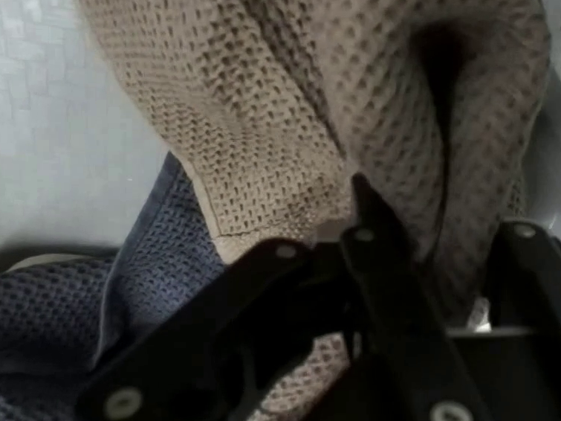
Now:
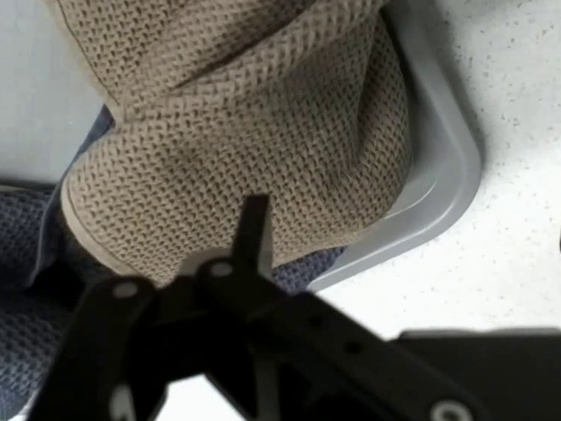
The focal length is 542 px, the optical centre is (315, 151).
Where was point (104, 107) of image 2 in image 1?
[169, 160]
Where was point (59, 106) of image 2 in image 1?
[117, 162]
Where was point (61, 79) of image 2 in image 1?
[117, 132]
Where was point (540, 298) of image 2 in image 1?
out of view
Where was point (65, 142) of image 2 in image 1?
[125, 202]
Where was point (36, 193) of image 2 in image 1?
[96, 262]
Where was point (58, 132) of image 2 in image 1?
[117, 191]
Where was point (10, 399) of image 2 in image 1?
out of view
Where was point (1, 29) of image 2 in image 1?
[50, 81]
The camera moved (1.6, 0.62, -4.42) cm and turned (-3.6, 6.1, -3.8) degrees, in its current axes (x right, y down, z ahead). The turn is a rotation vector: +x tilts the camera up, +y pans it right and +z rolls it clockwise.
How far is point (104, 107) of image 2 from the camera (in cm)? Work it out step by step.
In image 1: (169, 160)
Lens distortion: small
Without the rotation = (169, 160) rotated by (3.6, -6.1, 3.8) degrees = (106, 114)
Shift in y = 114 - 107 = 7 px, too small to triangulate
Depth by eye ~ 28.4 cm
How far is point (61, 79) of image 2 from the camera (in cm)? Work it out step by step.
In image 1: (117, 132)
Lens distortion: small
Without the rotation = (117, 132) rotated by (3.6, -6.1, 3.8) degrees = (50, 80)
Shift in x = 50 - 61 = -11 px
Pixels from centre = 50 - 315 = -265 px
Depth = (focal length * move right - pixels from centre * move ahead) / shift = (542 * 1.6 - (-265) * (-4.42)) / (-11) = (867.2 - 1171.3) / (-11) = -304.1 / (-11) = 27.6 cm
